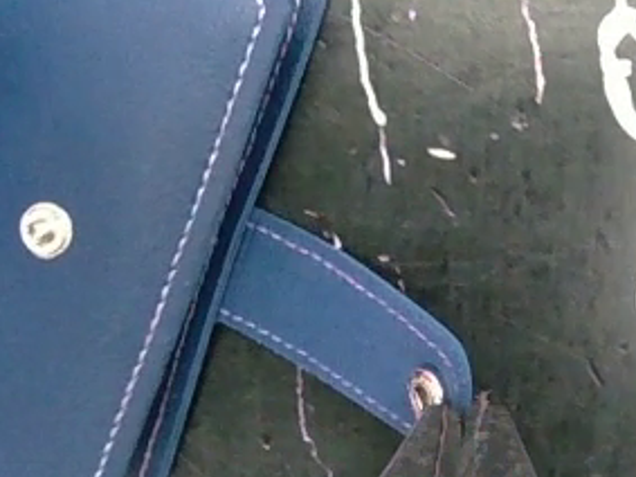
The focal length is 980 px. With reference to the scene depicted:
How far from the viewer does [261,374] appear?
18.6cm

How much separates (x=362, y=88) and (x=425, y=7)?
0.057ft

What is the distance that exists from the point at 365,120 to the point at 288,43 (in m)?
0.019

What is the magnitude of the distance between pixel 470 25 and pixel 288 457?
0.087m

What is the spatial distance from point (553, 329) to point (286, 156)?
56mm

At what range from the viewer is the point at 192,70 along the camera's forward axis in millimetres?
157

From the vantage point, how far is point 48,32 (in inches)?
6.43

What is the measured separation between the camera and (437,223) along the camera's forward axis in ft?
0.564

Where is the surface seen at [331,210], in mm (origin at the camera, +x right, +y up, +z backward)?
(3, 5, -176)

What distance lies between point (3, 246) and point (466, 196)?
7.6 cm

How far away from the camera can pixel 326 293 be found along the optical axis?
16.9 cm

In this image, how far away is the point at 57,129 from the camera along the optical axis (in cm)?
16.5

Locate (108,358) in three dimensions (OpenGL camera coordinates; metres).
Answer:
(-0.033, -0.020, -0.169)

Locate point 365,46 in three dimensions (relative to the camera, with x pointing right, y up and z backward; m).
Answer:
(0.009, 0.032, -0.169)

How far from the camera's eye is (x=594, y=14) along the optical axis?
15.8 cm

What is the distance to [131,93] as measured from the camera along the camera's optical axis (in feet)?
0.527

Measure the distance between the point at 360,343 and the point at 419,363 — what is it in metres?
0.011

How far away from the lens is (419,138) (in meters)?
0.170
